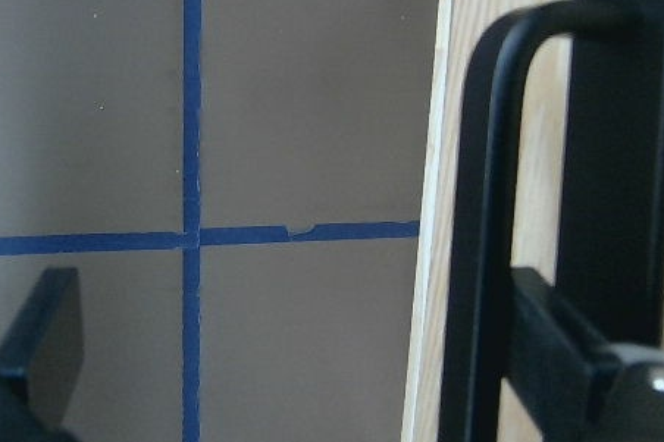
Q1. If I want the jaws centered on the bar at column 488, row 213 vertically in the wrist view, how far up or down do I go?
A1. 2.6cm up

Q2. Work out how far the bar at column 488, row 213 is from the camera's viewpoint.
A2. Around 13.3cm

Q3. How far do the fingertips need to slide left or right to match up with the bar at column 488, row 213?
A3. 3.8cm to the right

